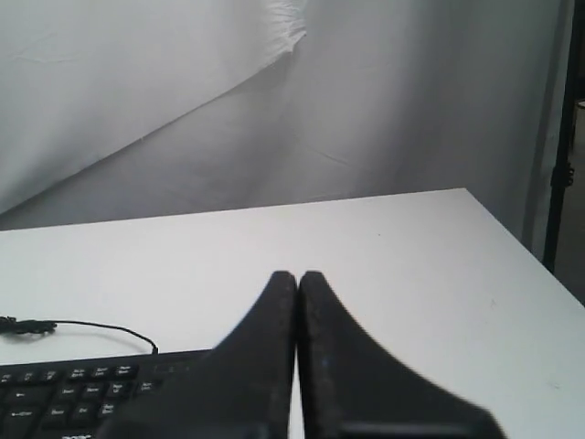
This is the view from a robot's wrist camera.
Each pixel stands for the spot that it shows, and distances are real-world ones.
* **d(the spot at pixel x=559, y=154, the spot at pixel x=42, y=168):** 1.05 m
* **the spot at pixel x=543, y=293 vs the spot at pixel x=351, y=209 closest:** the spot at pixel x=543, y=293
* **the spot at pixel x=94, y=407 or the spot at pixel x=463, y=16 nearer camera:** the spot at pixel x=94, y=407
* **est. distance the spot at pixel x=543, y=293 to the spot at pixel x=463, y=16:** 0.56 m
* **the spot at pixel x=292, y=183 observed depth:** 0.95 m
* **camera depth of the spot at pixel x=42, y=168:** 0.91 m
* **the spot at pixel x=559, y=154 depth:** 0.94 m
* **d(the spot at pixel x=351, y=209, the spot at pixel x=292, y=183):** 0.27 m
